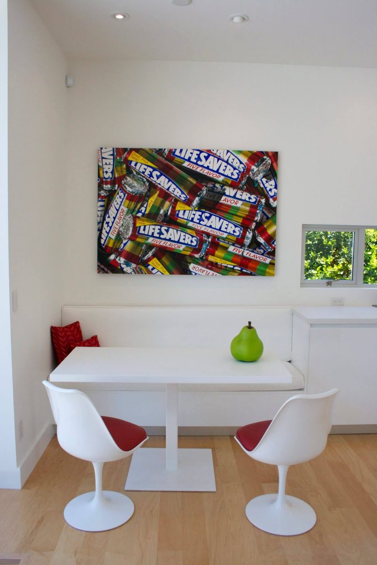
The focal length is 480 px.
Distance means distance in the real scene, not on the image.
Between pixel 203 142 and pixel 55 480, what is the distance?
2503 mm

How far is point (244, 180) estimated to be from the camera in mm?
3602

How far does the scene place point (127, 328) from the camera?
3490 millimetres

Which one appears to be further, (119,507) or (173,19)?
(173,19)

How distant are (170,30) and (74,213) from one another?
1426mm

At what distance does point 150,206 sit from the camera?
11.7 feet

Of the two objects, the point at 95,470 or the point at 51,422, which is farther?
the point at 51,422

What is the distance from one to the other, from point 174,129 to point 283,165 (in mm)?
867

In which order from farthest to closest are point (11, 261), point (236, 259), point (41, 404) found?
1. point (236, 259)
2. point (41, 404)
3. point (11, 261)

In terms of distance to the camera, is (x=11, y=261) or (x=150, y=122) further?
(x=150, y=122)

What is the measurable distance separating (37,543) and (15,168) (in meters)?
1.82

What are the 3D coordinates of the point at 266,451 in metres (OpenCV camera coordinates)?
(0.35, 0.76, 2.17)

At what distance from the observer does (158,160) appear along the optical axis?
140 inches

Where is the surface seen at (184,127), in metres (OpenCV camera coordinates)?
(-0.03, -1.16, 3.59)

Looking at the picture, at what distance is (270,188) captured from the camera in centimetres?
363

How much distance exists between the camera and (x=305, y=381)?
3.23 meters

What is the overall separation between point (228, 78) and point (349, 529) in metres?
3.02

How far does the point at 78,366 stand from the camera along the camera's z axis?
96.0 inches

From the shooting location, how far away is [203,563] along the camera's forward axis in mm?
2041

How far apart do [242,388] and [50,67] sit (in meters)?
2.44

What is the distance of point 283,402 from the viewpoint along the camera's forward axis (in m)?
3.21

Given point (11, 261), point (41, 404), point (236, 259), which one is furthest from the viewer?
point (236, 259)

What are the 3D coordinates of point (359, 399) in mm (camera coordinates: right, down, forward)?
(1166, 801, 3277)
